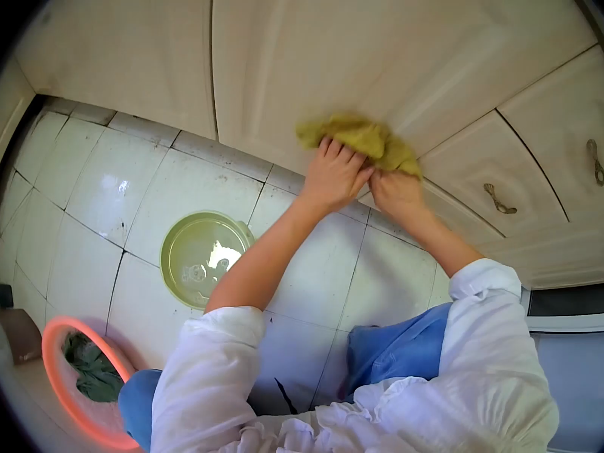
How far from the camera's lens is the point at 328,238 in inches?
23.66

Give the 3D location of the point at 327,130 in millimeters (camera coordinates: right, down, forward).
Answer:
(33, -134, 304)

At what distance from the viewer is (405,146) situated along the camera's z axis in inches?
11.82

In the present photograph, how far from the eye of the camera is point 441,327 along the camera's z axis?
245mm

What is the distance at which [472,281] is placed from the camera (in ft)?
0.830

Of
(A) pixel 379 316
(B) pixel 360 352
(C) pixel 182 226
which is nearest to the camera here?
(C) pixel 182 226

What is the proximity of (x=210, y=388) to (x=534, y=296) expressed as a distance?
141.5cm

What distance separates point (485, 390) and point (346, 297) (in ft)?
1.588

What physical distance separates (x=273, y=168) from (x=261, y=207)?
0.109 meters

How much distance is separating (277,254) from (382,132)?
22.1 centimetres

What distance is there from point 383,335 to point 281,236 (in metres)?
0.297

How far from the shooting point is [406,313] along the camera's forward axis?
1.986ft

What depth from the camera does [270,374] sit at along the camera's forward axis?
0.491 m

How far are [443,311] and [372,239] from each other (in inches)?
14.47

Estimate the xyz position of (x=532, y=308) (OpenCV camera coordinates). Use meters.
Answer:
(1.189, 0.428, 0.682)

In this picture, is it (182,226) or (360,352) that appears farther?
(360,352)

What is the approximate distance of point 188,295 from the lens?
1.428 ft

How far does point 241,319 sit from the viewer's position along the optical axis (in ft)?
0.830

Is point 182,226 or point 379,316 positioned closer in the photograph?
point 182,226

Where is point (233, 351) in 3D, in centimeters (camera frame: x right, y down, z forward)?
(-7.8, 13.6, 22.2)

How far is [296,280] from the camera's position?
1.842 ft

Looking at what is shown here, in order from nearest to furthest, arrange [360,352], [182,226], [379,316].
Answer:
[182,226]
[360,352]
[379,316]
